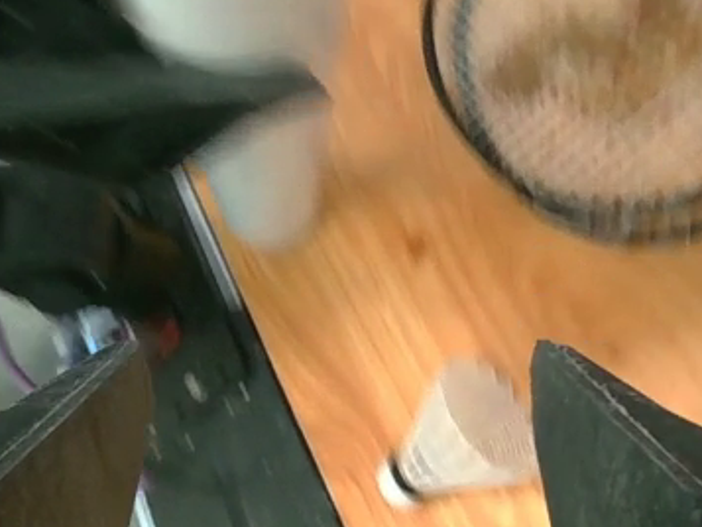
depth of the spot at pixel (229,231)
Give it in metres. ~0.557 m
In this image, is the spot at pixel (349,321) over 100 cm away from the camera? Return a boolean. false
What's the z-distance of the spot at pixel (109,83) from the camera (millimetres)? ~233 mm
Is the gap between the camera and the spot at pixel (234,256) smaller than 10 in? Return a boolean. false
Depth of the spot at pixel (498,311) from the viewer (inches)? ~17.3 in
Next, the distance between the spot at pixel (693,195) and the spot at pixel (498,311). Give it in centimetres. ~11.0 cm
